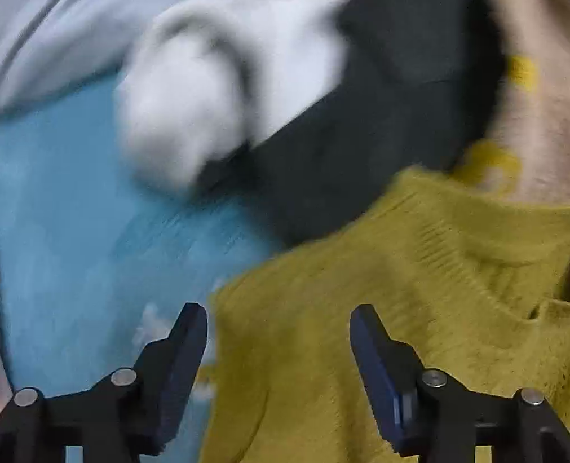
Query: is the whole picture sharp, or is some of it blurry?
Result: some of it is blurry, especially toward the top and left.
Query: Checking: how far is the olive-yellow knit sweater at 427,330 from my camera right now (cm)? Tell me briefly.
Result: It's 18.2 cm away.
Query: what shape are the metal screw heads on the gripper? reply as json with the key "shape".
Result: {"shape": "round"}
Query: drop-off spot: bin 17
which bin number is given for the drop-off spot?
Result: bin 17
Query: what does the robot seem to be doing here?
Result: handling or sorting clothes
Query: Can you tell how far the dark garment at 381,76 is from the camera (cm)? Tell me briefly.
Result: The depth is 16.6 cm.
